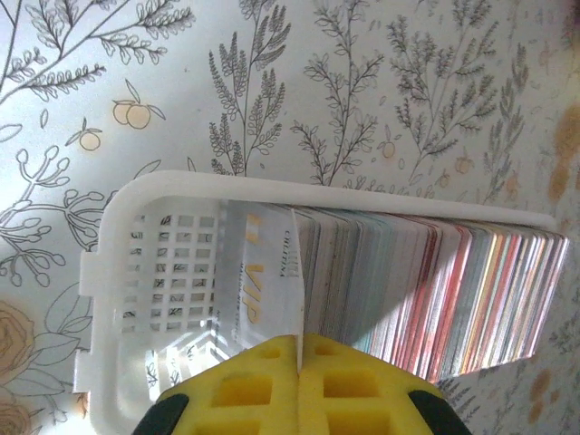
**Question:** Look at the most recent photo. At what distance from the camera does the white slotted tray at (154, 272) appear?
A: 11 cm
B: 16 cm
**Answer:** B

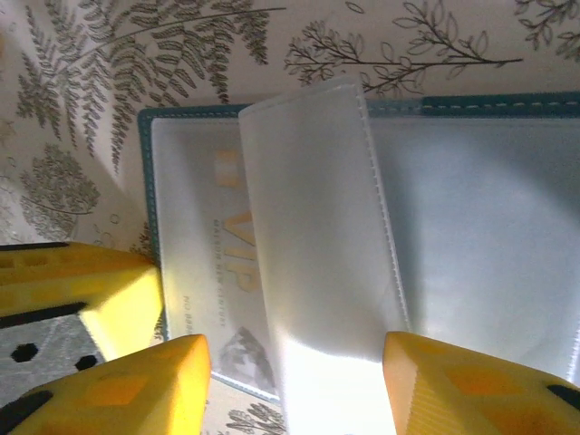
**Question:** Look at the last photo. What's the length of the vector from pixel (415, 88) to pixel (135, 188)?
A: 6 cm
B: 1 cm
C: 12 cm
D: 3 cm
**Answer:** C

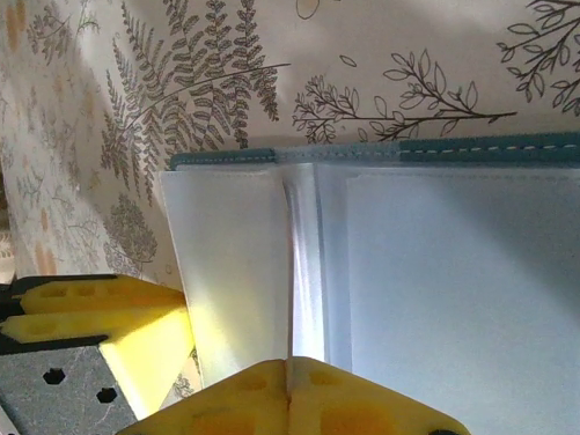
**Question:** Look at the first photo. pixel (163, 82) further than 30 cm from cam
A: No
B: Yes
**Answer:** A

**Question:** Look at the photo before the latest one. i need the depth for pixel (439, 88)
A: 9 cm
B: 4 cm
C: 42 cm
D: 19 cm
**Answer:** A

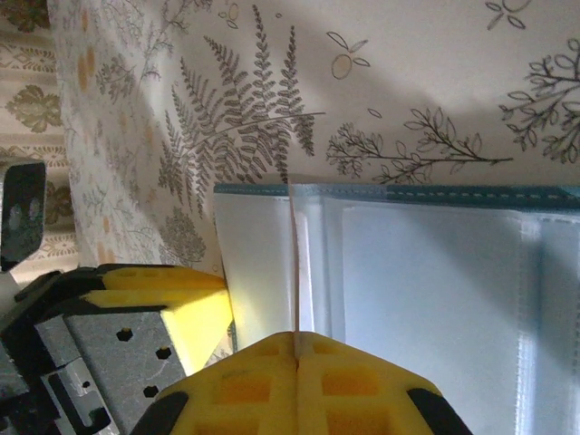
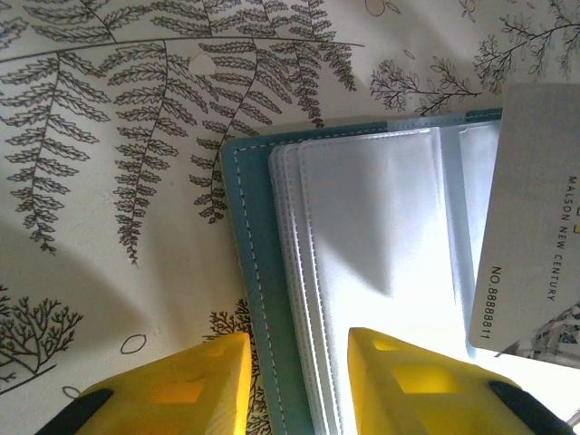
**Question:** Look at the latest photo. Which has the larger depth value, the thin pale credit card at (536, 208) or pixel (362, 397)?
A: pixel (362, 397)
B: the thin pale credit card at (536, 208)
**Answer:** B

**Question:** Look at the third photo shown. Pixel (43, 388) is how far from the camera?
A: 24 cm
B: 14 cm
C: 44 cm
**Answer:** B

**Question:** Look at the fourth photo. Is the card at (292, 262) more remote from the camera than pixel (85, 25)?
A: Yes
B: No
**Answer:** B

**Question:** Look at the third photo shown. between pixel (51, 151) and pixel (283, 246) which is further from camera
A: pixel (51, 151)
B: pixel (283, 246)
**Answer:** A

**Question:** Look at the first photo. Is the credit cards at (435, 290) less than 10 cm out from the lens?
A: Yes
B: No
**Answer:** B

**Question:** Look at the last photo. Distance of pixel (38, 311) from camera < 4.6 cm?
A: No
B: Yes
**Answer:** A

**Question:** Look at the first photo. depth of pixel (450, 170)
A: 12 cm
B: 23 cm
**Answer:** B

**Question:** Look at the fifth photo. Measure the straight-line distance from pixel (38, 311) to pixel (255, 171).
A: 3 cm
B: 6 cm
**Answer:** B

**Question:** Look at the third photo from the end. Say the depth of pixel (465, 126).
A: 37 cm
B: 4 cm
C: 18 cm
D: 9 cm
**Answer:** D

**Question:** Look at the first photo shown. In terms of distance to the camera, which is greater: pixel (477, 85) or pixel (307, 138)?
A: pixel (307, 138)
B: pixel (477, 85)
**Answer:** B

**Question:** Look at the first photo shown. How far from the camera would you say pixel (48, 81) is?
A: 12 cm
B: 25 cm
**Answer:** A

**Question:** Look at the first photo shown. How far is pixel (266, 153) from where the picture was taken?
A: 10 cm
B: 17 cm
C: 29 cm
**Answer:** B

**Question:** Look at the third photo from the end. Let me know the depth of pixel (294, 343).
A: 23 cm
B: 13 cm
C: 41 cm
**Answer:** B

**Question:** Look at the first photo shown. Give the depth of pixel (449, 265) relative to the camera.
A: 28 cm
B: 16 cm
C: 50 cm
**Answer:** B

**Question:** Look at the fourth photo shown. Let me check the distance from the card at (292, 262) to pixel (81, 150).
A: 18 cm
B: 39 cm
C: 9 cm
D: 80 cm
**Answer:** B

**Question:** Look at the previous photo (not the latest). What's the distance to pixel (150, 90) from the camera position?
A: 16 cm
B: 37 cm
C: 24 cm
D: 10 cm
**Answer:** C

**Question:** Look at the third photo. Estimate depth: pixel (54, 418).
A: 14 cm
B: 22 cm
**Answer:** A

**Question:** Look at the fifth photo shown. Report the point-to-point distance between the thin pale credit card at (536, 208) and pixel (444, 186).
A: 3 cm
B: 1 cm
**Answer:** A

